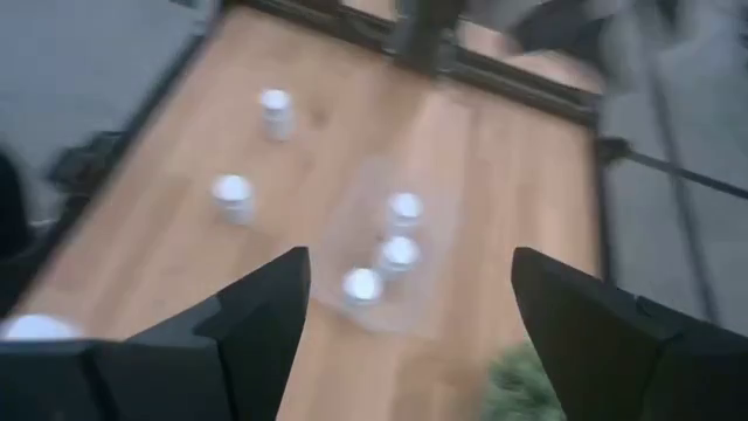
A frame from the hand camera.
If this photo were mirrored by mistake, on which side of the green spiky plant at (520,399) would the white bottle at (231,187) appear, right or left?
Right.
With columns numbered from the left edge, is the column shift that would bring the green spiky plant at (520,399) to the centre positive or negative?
Negative.
Is the white bottle at (231,187) closer to the left or right edge of the photo?
Left.
